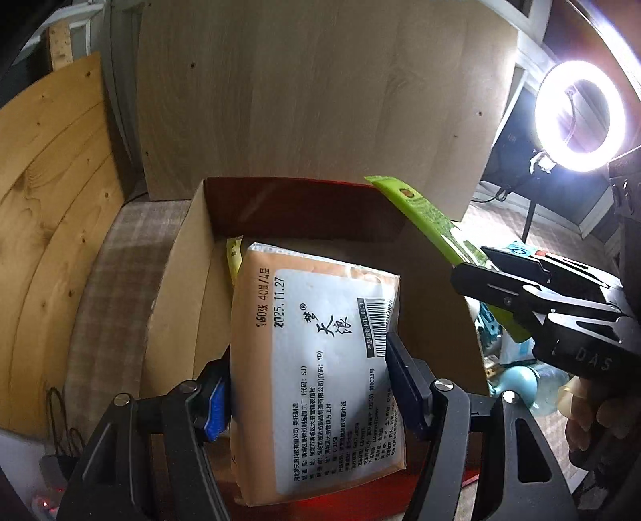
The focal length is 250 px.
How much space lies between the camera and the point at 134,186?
13.29 inches

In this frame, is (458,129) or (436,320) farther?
(458,129)

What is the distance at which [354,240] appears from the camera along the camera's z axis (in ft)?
1.036

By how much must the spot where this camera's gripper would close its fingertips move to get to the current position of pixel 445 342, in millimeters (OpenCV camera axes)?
(122, 33, 74)

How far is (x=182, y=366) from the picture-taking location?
0.179 metres

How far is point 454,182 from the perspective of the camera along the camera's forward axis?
0.346 meters

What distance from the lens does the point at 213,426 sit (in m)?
0.063

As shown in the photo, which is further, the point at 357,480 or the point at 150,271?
the point at 150,271

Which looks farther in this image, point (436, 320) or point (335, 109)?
point (335, 109)

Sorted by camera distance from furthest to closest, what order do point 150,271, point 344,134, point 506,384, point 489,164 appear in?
point 489,164, point 344,134, point 150,271, point 506,384

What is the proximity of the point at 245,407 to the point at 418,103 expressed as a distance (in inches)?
14.56

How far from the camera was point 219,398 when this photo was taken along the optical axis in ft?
0.241

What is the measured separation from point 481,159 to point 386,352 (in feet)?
1.300

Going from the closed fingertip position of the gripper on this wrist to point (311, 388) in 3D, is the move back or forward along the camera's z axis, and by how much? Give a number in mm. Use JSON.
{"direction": "back", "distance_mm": 51}

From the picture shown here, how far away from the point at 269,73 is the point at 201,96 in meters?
0.092

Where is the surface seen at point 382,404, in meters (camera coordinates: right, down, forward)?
(0.027, 0.055, 0.089)

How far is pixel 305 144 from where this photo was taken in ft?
0.981

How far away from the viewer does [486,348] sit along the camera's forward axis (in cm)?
25.1

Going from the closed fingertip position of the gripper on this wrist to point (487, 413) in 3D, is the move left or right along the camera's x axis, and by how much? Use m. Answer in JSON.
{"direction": "right", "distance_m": 0.059}

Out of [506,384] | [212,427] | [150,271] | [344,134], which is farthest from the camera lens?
[344,134]

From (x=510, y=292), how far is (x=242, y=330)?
11.8 cm

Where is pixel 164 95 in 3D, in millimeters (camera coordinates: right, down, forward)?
(-204, -233, 217)

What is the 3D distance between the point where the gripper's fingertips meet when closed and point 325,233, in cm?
19.1

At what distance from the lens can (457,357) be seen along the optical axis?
0.186 m

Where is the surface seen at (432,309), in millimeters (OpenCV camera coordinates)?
(118, 40, 231)

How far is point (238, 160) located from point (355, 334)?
0.990ft

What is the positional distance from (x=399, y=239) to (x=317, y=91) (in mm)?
220
